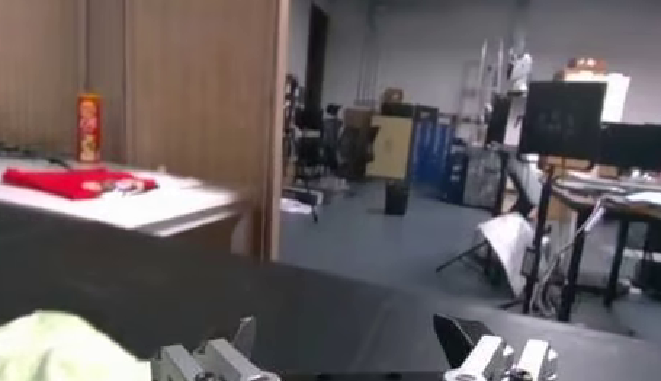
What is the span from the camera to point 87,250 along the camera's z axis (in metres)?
0.634

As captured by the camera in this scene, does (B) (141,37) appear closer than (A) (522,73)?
Yes

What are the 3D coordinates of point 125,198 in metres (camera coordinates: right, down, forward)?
(-0.429, 0.017, 0.994)

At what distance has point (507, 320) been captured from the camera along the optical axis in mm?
536

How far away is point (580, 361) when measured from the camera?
455 mm

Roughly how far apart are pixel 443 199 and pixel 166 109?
543.9 centimetres

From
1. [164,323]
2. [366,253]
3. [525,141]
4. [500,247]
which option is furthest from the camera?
[366,253]

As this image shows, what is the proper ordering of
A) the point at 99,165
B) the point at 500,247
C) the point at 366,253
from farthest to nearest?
1. the point at 366,253
2. the point at 500,247
3. the point at 99,165

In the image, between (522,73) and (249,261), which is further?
(522,73)

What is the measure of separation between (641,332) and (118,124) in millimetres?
2774

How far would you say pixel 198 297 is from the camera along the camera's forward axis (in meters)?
0.524

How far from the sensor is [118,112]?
161.3 cm

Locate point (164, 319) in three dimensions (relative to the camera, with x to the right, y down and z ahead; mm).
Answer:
(-164, 127, 464)

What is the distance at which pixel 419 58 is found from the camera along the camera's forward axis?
7.512 meters

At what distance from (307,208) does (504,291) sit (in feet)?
7.664

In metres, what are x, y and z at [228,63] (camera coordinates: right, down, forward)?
(-0.322, -0.400, 1.530)

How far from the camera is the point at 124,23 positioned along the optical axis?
5.078 feet

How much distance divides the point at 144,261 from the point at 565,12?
7646 millimetres

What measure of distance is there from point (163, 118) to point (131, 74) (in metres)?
0.173

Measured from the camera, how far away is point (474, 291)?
9.920 feet

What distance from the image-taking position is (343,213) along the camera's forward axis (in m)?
5.105

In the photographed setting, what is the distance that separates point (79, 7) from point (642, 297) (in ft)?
11.842
